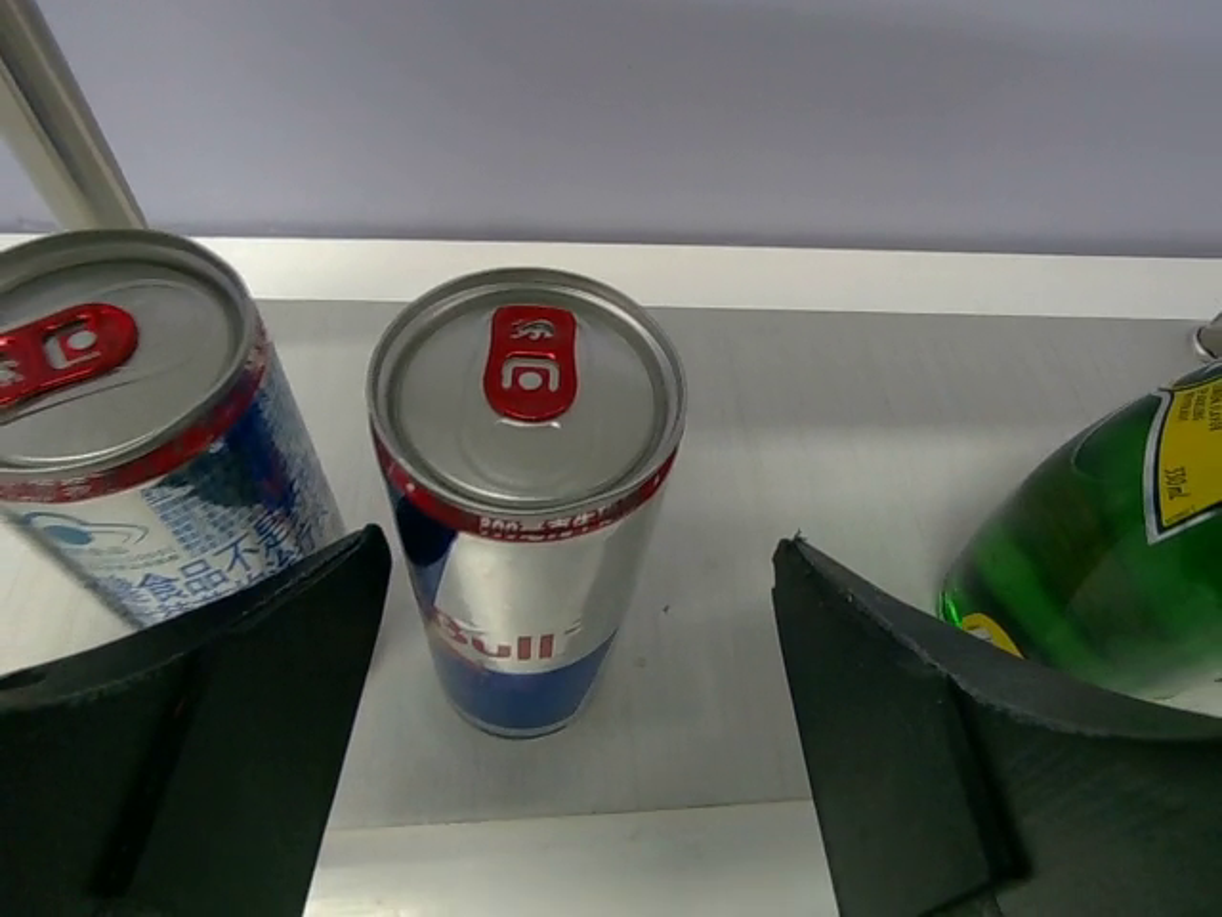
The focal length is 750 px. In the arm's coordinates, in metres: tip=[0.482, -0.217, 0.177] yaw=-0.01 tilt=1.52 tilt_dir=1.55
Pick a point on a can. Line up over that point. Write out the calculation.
Can: pixel (527, 396)
Going straight down, the gripper lands at: (578, 552)
Gap right in the picture ~ -0.012 m
Gap up in the picture ~ 0.004 m
Picture right, in the arm's axes = (cos(yaw), sin(yaw)) = (cos(-0.01), sin(-0.01)) = (1.000, -0.010)
Picture up, in the arm's axes = (-sin(yaw), cos(yaw)) = (0.010, 1.000)
Move = gap right * picture right + gap up * picture up = -0.012 * (1.000, -0.010) + 0.004 * (0.010, 1.000) = (-0.012, 0.004) m
Goal = tip + move = (0.482, -0.217) + (-0.012, 0.004) = (0.470, -0.213) m
Length of the move = sqrt((-0.012)**2 + 0.004**2) = 0.013 m
Lined up already (within 0.02 m)? 0.013 < 0.02, so yes
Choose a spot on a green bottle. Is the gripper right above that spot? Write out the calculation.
Green bottle: pixel (1089, 577)
Going straight down, the gripper lands at: (578, 552)
Gap right in the picture ~ 0.130 m
Gap up in the picture ~ 0.015 m (measured in the arm's xy plane; from this camera angle, the point appears below the landing spot)
Picture right, in the arm's axes = (cos(yaw), sin(yaw)) = (cos(-0.01), sin(-0.01)) = (1.000, -0.010)
Picture up, in the arm's axes = (-sin(yaw), cos(yaw)) = (0.010, 1.000)
Move = gap right * picture right + gap up * picture up = 0.130 * (1.000, -0.010) + 0.015 * (0.010, 1.000) = (0.130, 0.014) m
Goal = tip + move = (0.482, -0.217) + (0.130, 0.014) = (0.612, -0.203) m
Length of the move = sqrt(0.130**2 + 0.014**2) = 0.131 m
Lined up (within 0.02 m)? 0.131 >= 0.02, so no
